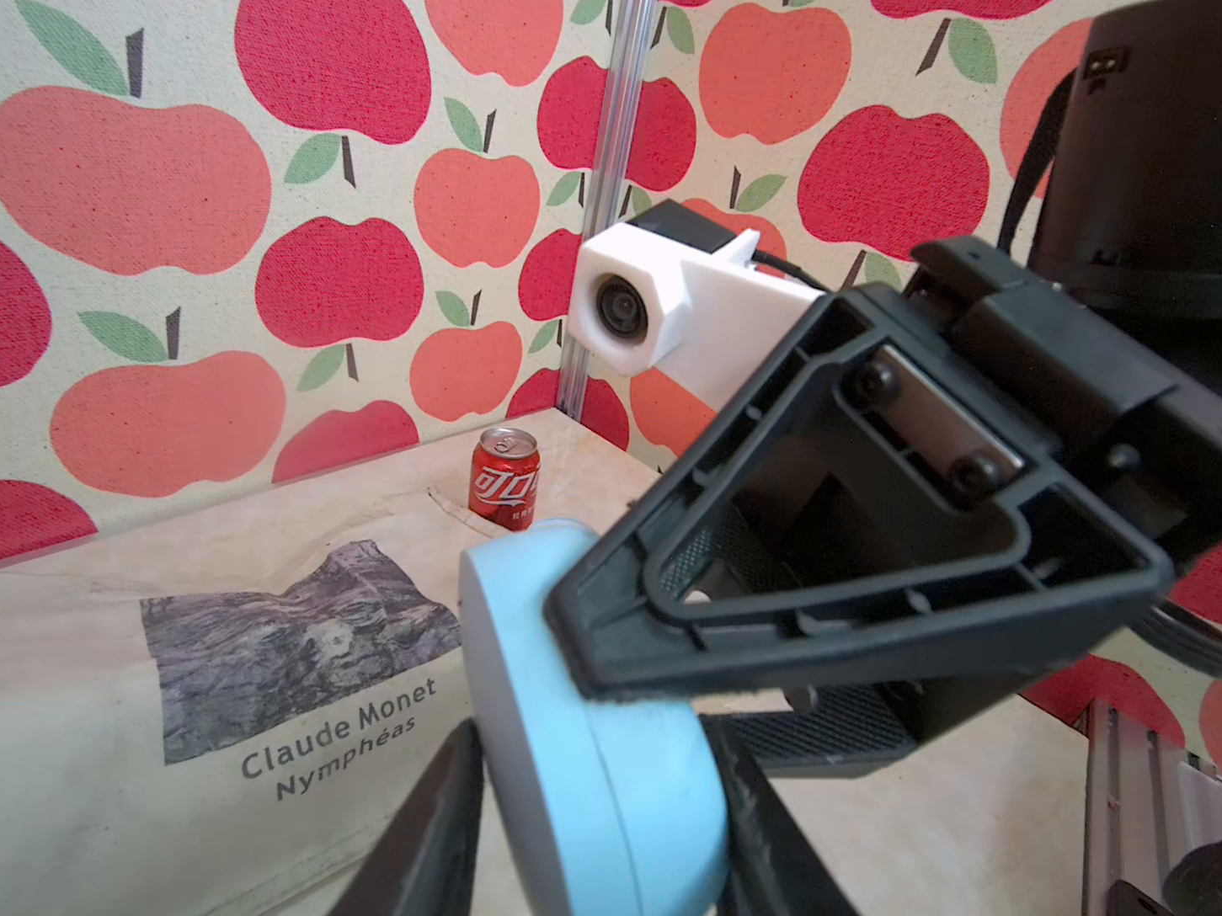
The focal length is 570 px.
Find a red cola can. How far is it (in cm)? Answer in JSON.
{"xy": [506, 460], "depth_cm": 51.4}
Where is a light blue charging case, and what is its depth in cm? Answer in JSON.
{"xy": [607, 786], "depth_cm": 7.3}
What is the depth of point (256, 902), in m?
0.293
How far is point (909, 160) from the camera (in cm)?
58.2
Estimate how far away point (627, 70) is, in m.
0.767
